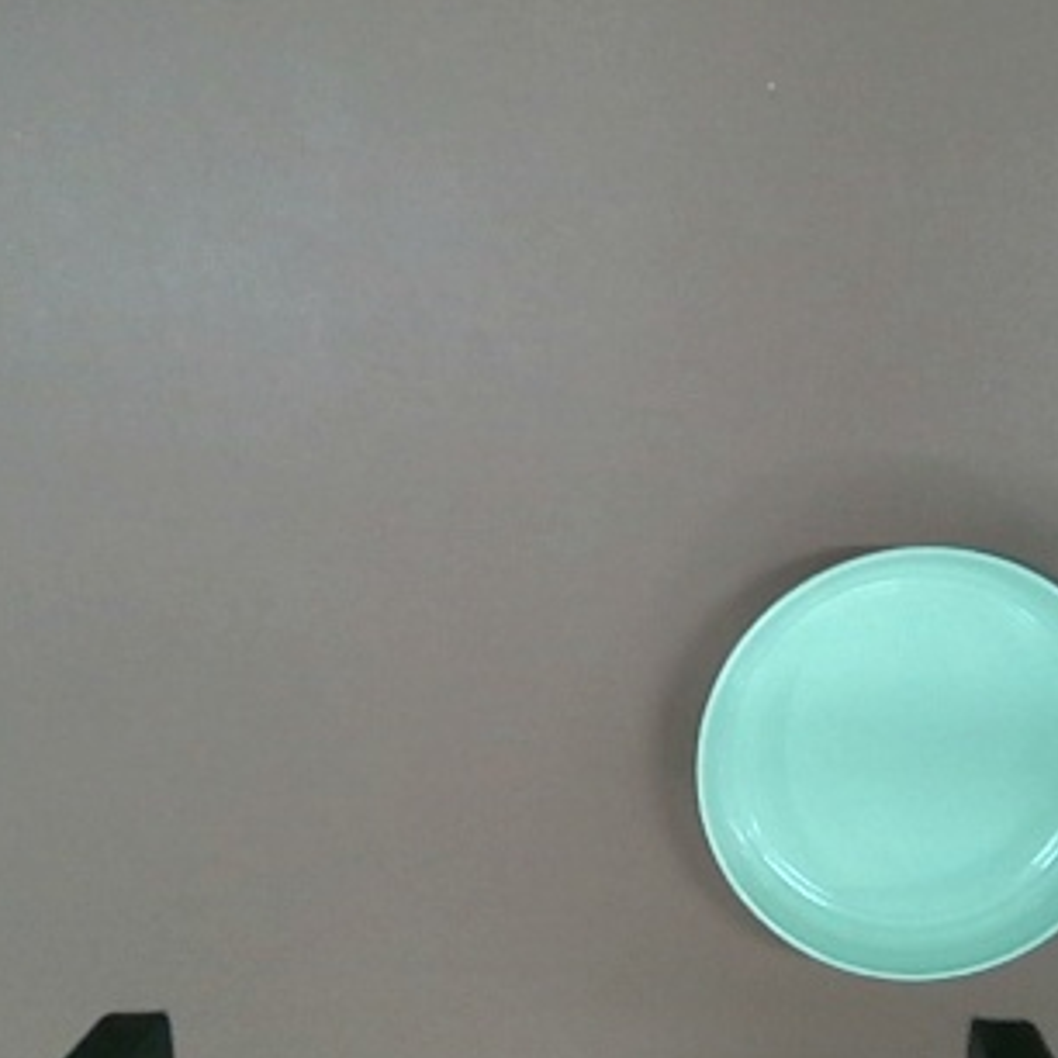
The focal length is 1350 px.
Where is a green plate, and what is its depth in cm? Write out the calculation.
Pixel: (924, 727)
Endpoints: (923, 548), (923, 976)
Apparent size = 976 − 548 = 428 px
Actual size ≈ 19.8 cm
Depth = focal length × actual size ÷ apparent size = 1350 × 19.8 ÷ 428 = 62.5 cm
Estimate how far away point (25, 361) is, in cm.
59.5
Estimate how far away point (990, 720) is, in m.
0.613
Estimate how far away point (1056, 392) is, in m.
0.595
